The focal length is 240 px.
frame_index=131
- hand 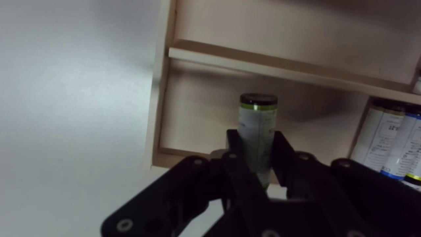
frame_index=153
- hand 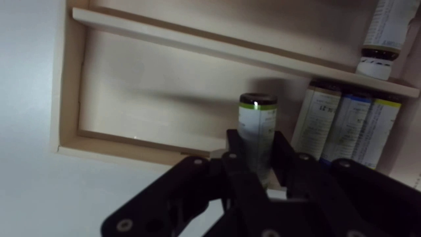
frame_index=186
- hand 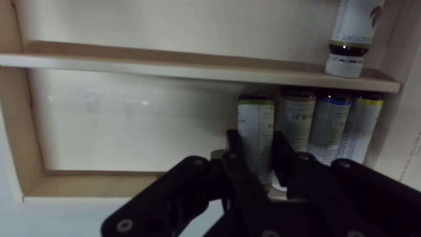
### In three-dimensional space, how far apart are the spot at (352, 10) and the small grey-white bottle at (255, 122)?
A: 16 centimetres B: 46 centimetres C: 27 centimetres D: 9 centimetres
D

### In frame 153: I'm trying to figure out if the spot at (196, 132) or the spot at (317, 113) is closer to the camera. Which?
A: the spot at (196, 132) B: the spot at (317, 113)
B

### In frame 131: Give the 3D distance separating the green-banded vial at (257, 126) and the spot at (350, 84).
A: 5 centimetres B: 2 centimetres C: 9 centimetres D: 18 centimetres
C

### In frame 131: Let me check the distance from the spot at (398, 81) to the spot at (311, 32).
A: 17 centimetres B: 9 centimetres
B

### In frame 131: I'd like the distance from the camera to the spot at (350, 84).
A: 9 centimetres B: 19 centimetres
B

